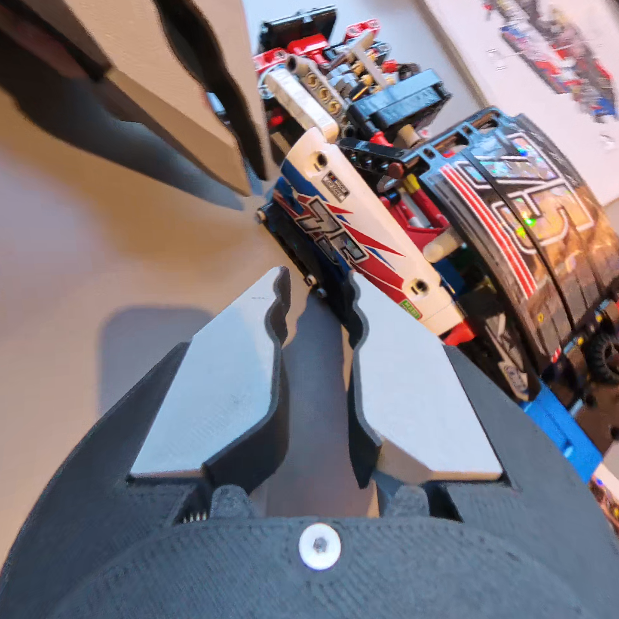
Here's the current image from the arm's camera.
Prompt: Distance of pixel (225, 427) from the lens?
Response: That's 72 mm.

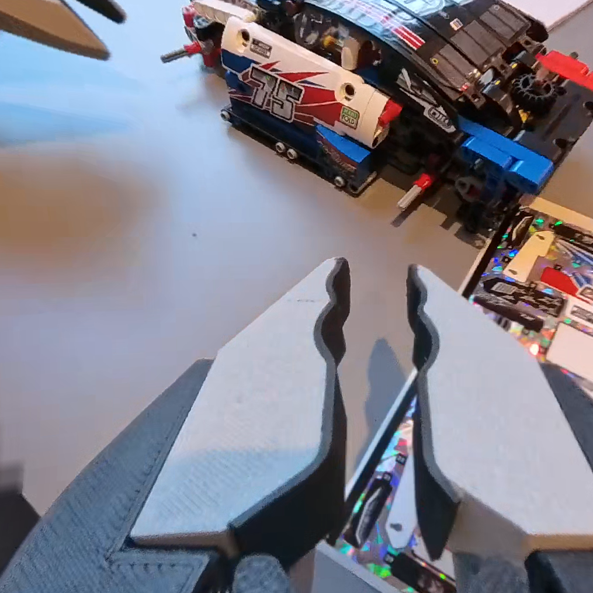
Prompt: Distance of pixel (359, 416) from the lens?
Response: That's 190 mm.

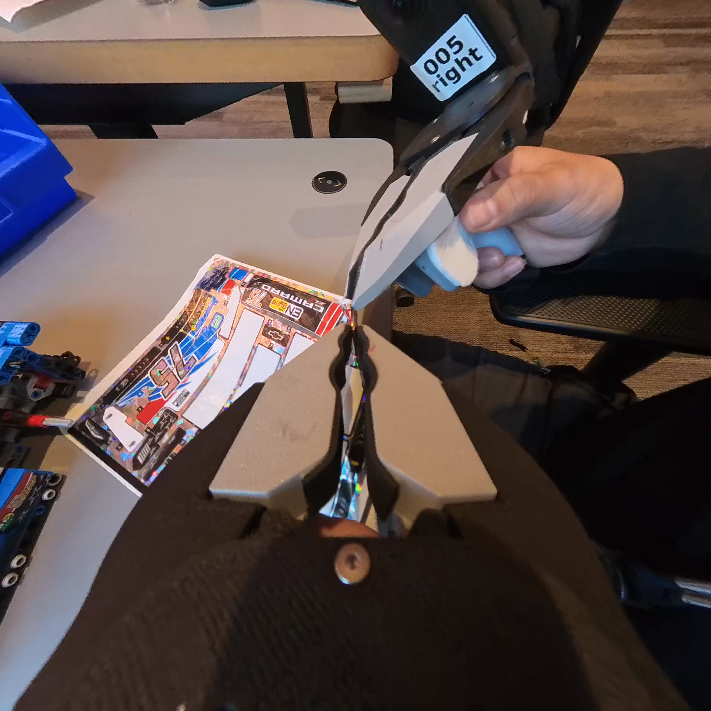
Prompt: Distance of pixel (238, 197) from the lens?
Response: That's 291 mm.

